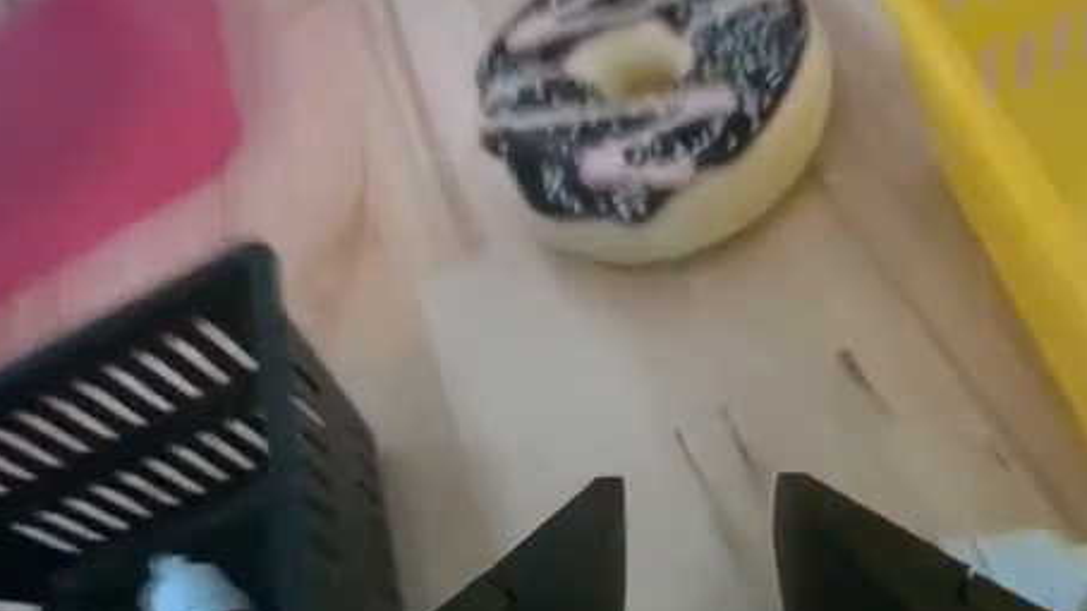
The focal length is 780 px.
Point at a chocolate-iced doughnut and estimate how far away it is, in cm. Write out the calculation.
Position in the image: (657, 63)
Edges: (507, 168), (819, 31)
Span in the image = √((819 − 507)² + (168 − 31)²) = 341 px
True span ≈ 7.3 cm
Depth = focal length × true span ÷ span in the image = 780 × 7.3 ÷ 341 = 16.7 cm
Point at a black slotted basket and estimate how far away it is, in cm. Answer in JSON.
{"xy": [166, 437], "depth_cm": 16.3}
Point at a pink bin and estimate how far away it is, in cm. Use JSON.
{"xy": [70, 125], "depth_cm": 26.5}
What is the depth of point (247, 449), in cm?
17.2
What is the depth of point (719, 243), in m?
0.177
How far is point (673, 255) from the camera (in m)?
0.170
